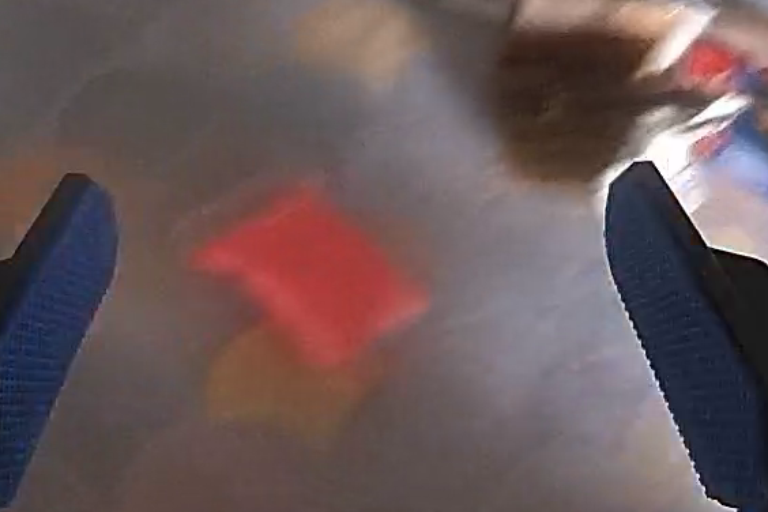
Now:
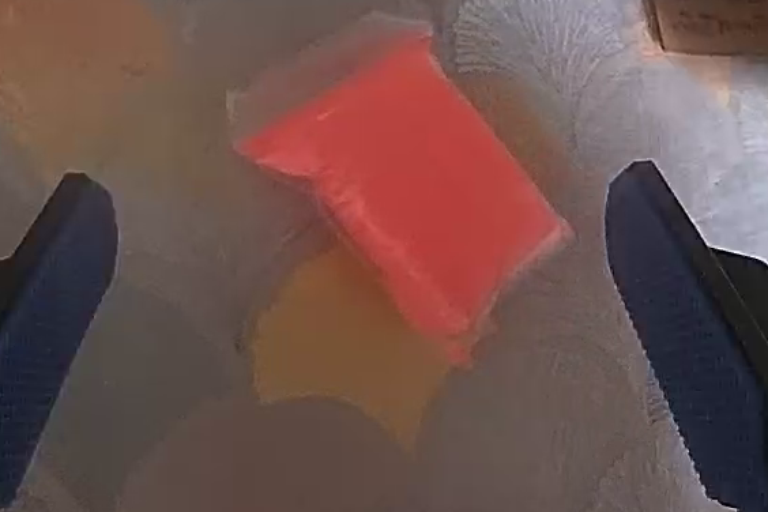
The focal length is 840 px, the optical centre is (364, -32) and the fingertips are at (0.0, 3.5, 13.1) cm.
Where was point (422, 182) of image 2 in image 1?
[312, 272]
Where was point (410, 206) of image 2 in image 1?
[316, 292]
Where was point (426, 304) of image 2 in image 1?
[328, 356]
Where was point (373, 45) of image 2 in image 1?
[282, 186]
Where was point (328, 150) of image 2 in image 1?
[252, 254]
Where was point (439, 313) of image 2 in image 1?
[337, 363]
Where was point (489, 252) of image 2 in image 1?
[378, 326]
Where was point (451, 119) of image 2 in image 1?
[344, 237]
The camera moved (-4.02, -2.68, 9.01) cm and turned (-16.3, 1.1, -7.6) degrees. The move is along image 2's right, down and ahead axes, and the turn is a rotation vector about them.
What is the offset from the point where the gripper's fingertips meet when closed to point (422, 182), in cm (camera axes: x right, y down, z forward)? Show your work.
In image 1: (312, 272)
Lens distortion: too large to triangulate
Depth by eye ~ 16.8 cm
Right of the camera = (x - centre x) * depth / focal length = (422 - 364) * 16.8 / 840 = 1.2 cm
Down from the camera = (y - centre y) * depth / focal length = (182 - (-32)) * 16.8 / 840 = 4.3 cm
Offset = (right, down, depth) - fingertips = (1.2, 4.3, 16.8) - (0.0, 3.5, 13.1) = (1.2, 0.8, 3.7) cm
Is that point where the fingertips would close? no
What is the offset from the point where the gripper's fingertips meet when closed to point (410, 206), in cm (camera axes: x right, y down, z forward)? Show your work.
In image 1: (316, 292)
Lens distortion: too large to triangulate
Depth by eye ~ 16.6 cm
Right of the camera = (x - centre x) * depth / focal length = (410 - 364) * 16.6 / 840 = 0.9 cm
Down from the camera = (y - centre y) * depth / focal length = (206 - (-32)) * 16.6 / 840 = 4.7 cm
Offset = (right, down, depth) - fingertips = (0.9, 4.7, 16.6) - (0.0, 3.5, 13.1) = (0.9, 1.2, 3.5) cm
Is that point where the fingertips would close? no
